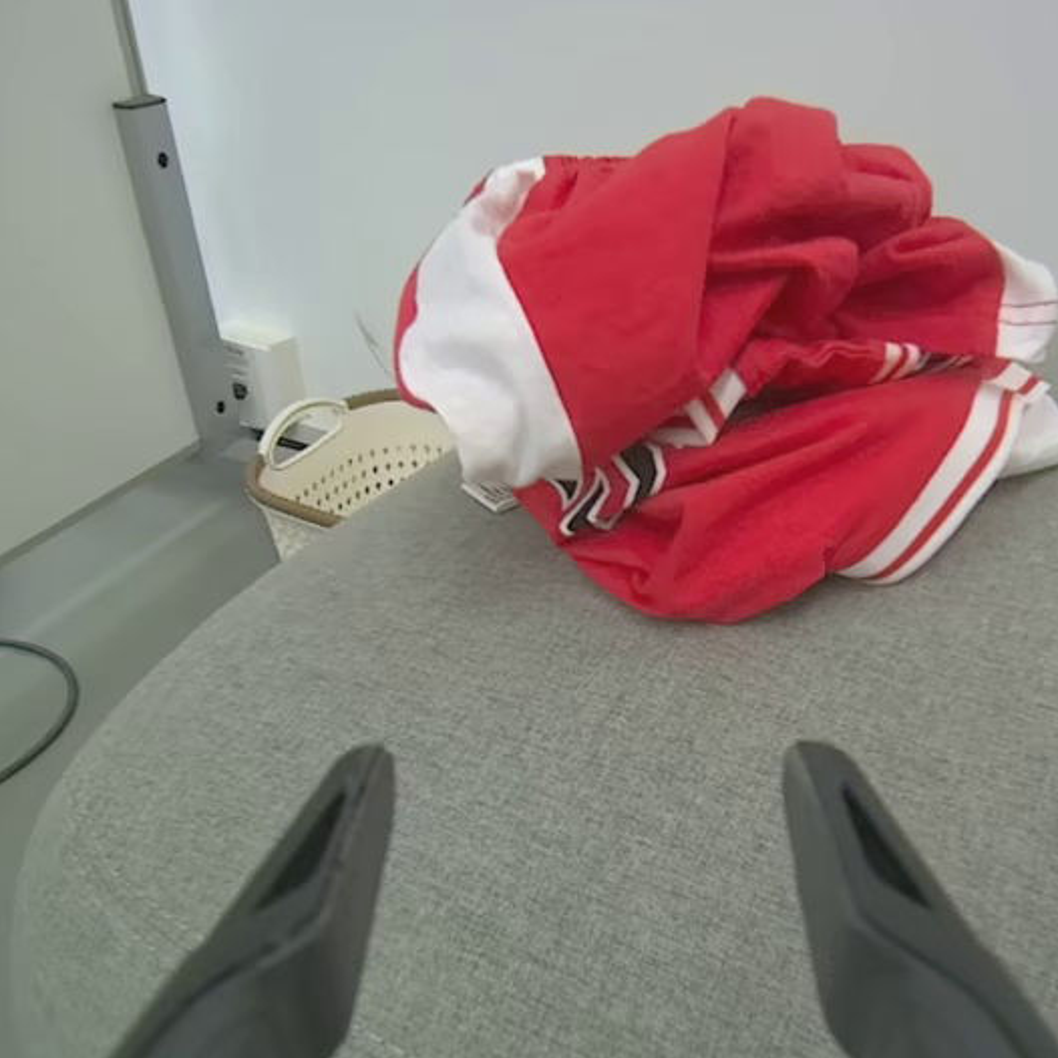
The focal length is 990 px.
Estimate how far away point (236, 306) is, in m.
0.96
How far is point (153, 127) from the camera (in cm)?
78.6
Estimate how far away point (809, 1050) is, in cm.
19.0
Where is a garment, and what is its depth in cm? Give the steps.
Position in the image: (739, 365)
Edges: (681, 131), (804, 591)
Size in the image = √((804 − 681)² + (591 − 131)²) = 476 px
Real size ≈ 11.7 cm
Distance from the camera = focal length × real size / size in the image = 990 × 11.7 / 476 = 24.3 cm
